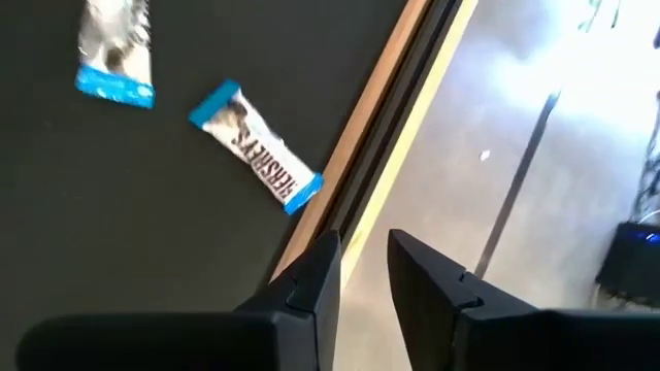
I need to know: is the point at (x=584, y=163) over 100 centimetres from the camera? Yes
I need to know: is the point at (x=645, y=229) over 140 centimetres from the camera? Yes
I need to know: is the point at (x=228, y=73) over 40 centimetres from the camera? No
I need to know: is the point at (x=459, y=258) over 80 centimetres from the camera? Yes
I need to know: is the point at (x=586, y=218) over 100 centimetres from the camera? Yes
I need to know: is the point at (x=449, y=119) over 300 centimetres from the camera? No
